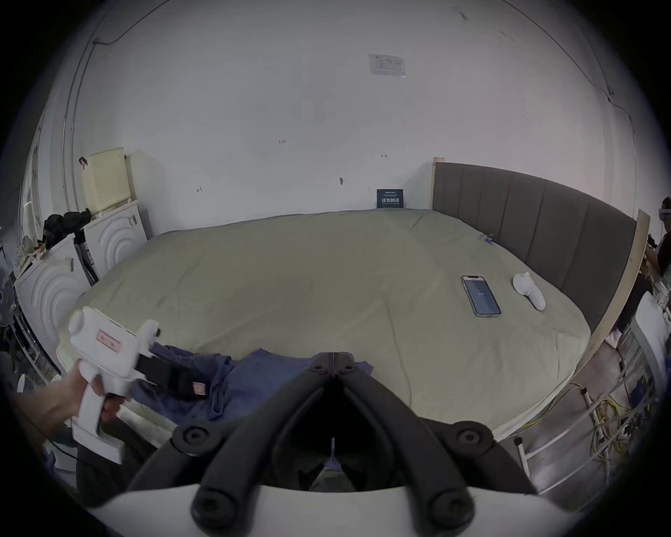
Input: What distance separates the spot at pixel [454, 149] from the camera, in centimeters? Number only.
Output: 101.3
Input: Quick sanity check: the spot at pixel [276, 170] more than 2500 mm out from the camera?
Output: no
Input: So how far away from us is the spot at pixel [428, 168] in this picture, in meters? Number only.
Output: 1.089
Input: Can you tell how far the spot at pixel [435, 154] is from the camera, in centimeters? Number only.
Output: 104.1
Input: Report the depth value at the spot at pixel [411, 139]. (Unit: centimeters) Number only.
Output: 100.4
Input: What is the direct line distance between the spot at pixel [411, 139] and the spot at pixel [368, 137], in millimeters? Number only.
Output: 276
